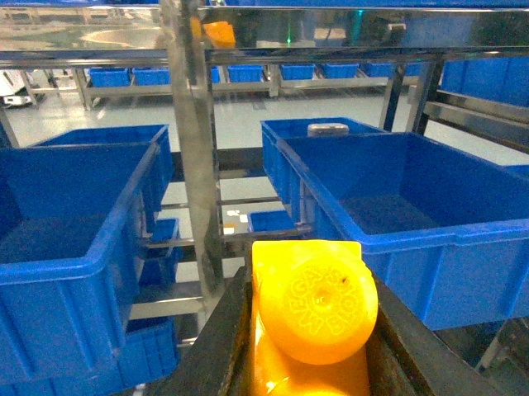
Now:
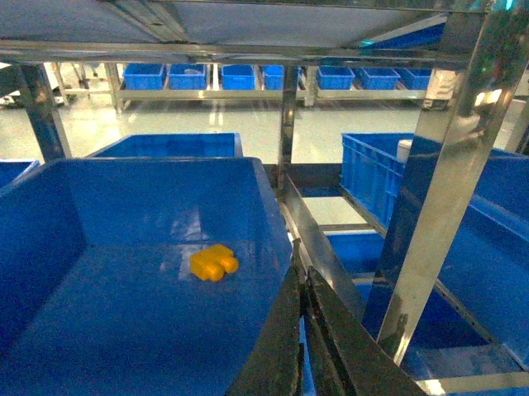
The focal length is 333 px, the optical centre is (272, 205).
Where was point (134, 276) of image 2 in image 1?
[57, 238]
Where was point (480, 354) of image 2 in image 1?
hidden
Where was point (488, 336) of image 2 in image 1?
hidden
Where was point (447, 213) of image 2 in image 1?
[199, 164]
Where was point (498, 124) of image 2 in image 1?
[204, 108]
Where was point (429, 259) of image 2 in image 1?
[202, 196]
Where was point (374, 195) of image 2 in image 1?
[275, 171]
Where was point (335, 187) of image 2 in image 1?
[259, 168]
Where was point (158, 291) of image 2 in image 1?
[73, 247]
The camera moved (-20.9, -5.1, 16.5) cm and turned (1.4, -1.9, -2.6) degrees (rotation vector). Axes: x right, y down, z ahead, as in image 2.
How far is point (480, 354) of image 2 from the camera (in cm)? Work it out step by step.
In image 1: hidden, so can't triangulate
Estimated depth ≈ 42.4 cm
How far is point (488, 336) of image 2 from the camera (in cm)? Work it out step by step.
In image 1: hidden, so can't triangulate
Estimated depth ≈ 46.0 cm
